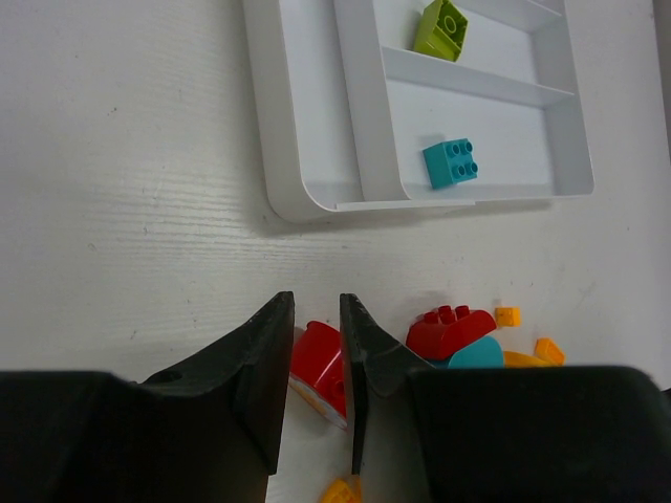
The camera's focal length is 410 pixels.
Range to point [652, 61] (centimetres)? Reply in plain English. Point [652, 61] lies at roughly 63.0 cm from the camera.
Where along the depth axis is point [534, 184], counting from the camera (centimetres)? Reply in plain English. The z-distance from the camera to point [534, 184] is 39.7 cm.
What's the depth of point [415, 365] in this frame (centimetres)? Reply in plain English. From the viewpoint of this photo, point [415, 365] is 8.2 cm away.
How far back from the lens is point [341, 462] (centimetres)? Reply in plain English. The distance between the lens and point [341, 462] is 25.0 cm.
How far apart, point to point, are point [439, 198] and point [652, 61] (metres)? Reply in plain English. Going straight from point [439, 198] to point [652, 61] covers 0.576 m.
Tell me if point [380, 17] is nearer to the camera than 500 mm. yes
